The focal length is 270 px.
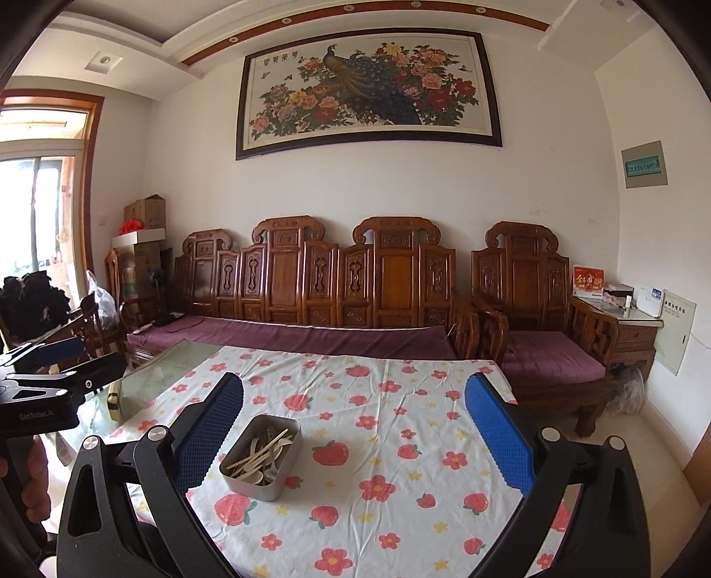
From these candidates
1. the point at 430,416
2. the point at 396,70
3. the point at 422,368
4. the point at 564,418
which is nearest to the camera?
the point at 430,416

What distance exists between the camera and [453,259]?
1527 millimetres

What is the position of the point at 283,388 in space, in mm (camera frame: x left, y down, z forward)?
(219, 273, 799)

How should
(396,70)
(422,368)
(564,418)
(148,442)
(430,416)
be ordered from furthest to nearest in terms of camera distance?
(396,70) → (564,418) → (422,368) → (430,416) → (148,442)

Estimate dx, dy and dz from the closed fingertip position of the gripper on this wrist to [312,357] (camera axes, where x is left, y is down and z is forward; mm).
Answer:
(156, 177, 875)

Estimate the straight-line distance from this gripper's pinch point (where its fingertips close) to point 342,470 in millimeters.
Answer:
482

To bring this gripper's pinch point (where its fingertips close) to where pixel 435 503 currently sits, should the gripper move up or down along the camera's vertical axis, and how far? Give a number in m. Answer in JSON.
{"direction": "down", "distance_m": 0.340}

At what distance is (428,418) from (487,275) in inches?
44.53

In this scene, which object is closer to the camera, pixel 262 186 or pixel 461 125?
pixel 461 125

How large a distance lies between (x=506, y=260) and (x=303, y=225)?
4.209 feet

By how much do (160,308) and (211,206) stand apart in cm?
89.0

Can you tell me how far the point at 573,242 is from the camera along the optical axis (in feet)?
4.485

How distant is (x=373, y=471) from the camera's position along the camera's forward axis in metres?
0.485

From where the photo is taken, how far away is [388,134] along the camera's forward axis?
1470 mm

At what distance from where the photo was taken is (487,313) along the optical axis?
110.3 centimetres

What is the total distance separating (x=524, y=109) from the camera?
4.041 feet

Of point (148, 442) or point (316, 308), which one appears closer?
point (148, 442)

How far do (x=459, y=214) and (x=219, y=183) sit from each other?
1.727m

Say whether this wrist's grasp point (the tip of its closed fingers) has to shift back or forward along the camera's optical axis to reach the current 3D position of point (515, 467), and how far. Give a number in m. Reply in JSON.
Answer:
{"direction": "back", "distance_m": 0.064}

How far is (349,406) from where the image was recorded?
718 millimetres

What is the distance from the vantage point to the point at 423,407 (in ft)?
2.277

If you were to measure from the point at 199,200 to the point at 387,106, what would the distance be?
156.6 cm

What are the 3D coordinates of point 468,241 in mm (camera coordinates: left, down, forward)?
(-696, -359, 1542)

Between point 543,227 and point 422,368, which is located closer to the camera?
point 422,368

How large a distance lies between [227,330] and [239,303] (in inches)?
10.67

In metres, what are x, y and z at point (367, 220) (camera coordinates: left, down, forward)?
(-0.080, -0.479, 1.605)

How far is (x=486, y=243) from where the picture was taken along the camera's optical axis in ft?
4.903
